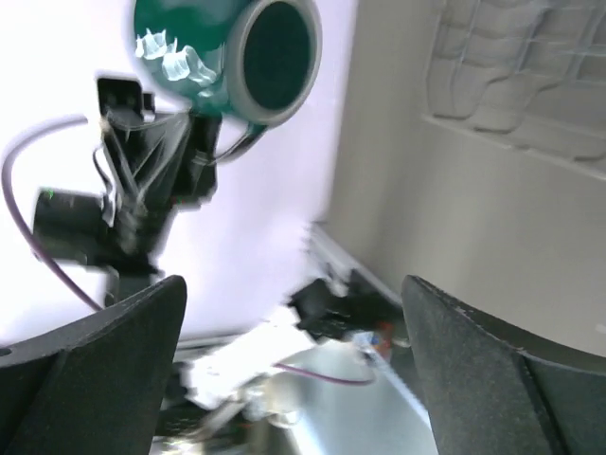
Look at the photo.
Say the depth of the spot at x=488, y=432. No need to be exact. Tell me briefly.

Around 8 cm.

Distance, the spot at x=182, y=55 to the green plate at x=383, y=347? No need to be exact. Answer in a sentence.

I can't spot any green plate.

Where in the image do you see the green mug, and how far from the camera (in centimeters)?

x=227, y=57, 21 cm

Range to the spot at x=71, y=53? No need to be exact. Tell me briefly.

59 cm from the camera.

